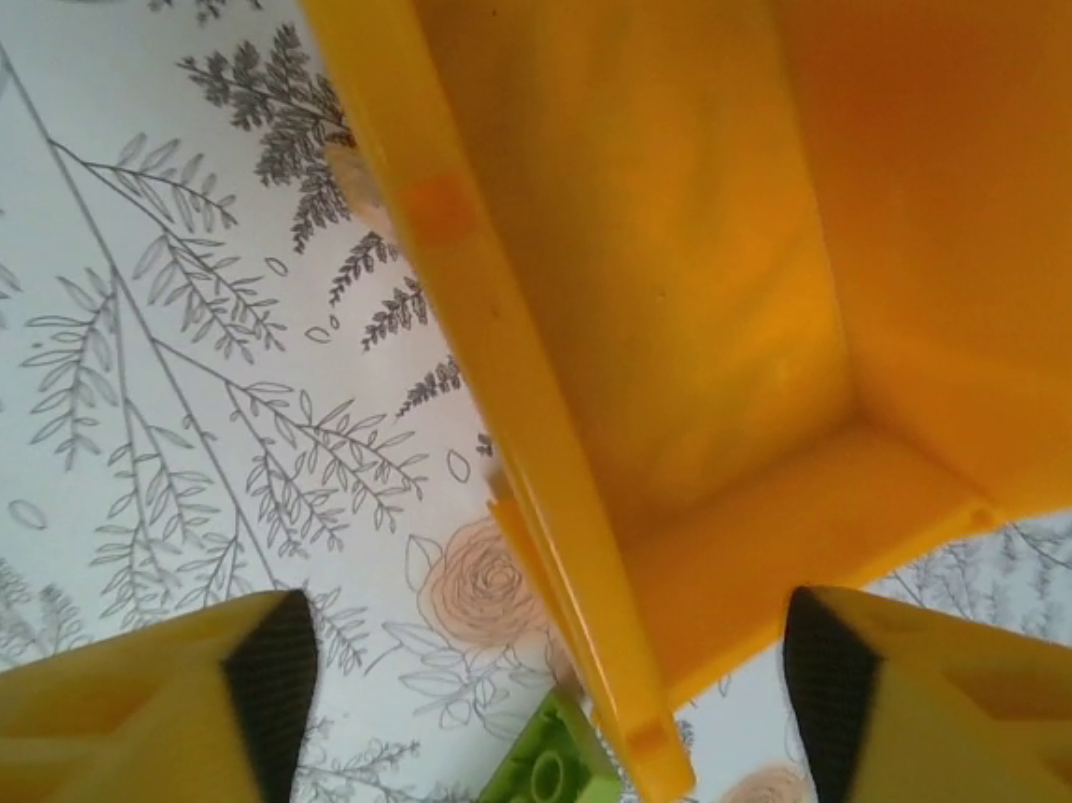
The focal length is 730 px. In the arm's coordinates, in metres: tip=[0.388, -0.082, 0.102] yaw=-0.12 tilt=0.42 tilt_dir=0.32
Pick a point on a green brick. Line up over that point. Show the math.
Green brick: at (555, 764)
Going straight down, the gripper lands at: (410, 414)
Gap right in the image ≈ 0.032 m
Gap up in the image ≈ -0.104 m
Image right, in the arm's axes = (cos(yaw), sin(yaw)) = (cos(-0.12), sin(-0.12)) = (0.993, -0.120)
Image up, in the arm's axes = (-sin(yaw), cos(yaw)) = (0.120, 0.993)
Move = gap right · image right + gap up · image up = 0.032 · (0.993, -0.120) + (-0.104) · (0.120, 0.993) = (0.019, -0.107) m
New position = tip + move = (0.388, -0.082) + (0.019, -0.107) = (0.407, -0.189) m
Length of the move = √(0.019² + (-0.107)²) = 0.109 m
Already lined up (within 0.02 m)? 0.109 ≥ 0.02, so no
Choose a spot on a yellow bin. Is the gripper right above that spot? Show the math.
Yellow bin: at (755, 185)
Going straight down, the gripper lands at: (410, 414)
Gap right in the image ≈ 0.089 m
Gap up in the image ≈ 0.049 m
Image right, in the arm's axes = (cos(yaw), sin(yaw)) = (cos(-0.12), sin(-0.12)) = (0.993, -0.120)
Image up, in the arm's axes = (-sin(yaw), cos(yaw)) = (0.120, 0.993)
Move = gap right · image right + gap up · image up = 0.089 · (0.993, -0.120) + 0.049 · (0.120, 0.993) = (0.094, 0.038) m
New position = tip + move = (0.388, -0.082) + (0.094, 0.038) = (0.482, -0.044) m
Length of the move = √(0.094² + 0.038²) = 0.101 m
Lined up (within 0.02 m)? 0.101 ≥ 0.02, so no
